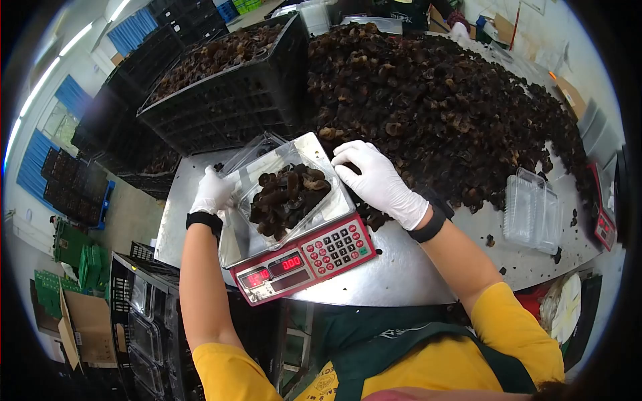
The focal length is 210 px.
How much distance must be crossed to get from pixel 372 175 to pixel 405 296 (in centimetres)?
28.4

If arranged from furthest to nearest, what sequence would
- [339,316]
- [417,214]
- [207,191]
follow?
[339,316], [207,191], [417,214]

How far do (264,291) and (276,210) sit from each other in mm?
194

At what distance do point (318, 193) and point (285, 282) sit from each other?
0.651ft

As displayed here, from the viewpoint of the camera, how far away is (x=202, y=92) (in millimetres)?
423

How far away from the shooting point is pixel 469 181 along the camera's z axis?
0.40m

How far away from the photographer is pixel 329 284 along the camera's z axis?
427 millimetres

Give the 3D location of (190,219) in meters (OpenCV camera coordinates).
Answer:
(-0.206, 0.037, 0.286)

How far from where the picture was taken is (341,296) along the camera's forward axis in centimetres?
40.9

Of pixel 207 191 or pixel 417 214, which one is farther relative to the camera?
pixel 207 191

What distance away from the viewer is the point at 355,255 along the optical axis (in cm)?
38.9

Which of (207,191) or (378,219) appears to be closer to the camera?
(207,191)

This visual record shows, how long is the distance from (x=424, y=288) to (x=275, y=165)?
0.42 meters

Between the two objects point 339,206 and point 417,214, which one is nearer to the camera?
point 417,214

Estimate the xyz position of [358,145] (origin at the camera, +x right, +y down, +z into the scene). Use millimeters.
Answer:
(64, -81, 316)

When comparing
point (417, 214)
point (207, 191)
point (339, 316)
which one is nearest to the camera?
point (417, 214)

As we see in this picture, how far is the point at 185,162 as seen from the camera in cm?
71.4

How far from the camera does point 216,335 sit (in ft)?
0.70

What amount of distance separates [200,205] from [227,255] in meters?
0.13

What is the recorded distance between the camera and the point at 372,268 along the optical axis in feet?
1.37

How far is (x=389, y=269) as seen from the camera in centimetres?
40.5

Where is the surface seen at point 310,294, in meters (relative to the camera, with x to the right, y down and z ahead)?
(-0.017, 0.222, 0.429)

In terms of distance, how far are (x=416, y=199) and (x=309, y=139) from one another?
0.910 feet
